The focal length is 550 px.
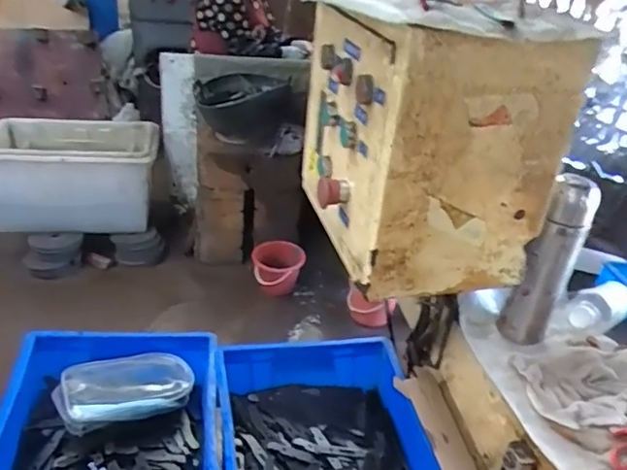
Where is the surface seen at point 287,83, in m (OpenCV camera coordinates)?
(-0.104, -0.611, 2.196)

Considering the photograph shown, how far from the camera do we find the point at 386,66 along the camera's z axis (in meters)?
0.509

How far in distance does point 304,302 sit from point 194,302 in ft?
1.434

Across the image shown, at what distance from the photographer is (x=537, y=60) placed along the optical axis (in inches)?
19.20

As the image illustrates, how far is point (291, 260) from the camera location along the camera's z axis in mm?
2255

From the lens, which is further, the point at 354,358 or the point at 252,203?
the point at 252,203

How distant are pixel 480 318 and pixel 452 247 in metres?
0.237

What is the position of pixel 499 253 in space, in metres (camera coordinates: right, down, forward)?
(0.214, 0.022, 0.627)

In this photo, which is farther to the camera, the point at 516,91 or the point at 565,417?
the point at 565,417

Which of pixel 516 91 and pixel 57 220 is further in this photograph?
pixel 57 220

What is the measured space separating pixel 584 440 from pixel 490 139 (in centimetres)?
35.4

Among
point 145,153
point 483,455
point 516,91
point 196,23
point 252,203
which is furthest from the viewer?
point 196,23

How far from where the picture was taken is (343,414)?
93.5 cm

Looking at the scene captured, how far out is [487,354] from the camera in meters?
0.728

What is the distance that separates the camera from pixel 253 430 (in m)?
0.845

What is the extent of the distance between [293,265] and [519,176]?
1.700 meters

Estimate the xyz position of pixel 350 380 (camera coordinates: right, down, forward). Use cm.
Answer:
(6.6, 25.6, 96.4)

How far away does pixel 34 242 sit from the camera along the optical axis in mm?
2270

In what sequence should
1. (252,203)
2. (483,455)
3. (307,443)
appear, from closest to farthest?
(483,455)
(307,443)
(252,203)

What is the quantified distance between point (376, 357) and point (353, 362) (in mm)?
39

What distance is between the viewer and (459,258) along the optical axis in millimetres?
604

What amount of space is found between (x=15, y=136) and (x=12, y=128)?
0.045m

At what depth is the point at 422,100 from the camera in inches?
19.39
